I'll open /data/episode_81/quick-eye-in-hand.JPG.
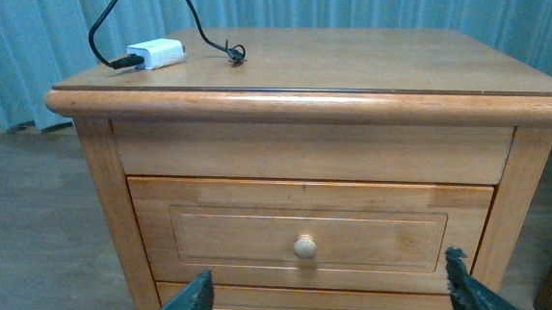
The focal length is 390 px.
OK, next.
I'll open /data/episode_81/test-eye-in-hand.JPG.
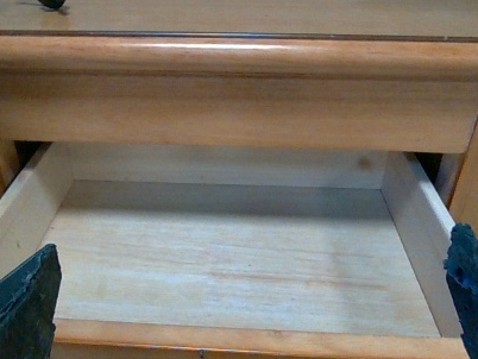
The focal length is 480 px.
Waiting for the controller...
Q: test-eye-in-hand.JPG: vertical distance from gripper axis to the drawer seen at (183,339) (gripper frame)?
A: down: 0.125 m
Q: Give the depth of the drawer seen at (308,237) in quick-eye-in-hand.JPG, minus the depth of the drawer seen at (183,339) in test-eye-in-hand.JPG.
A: 0.186 m
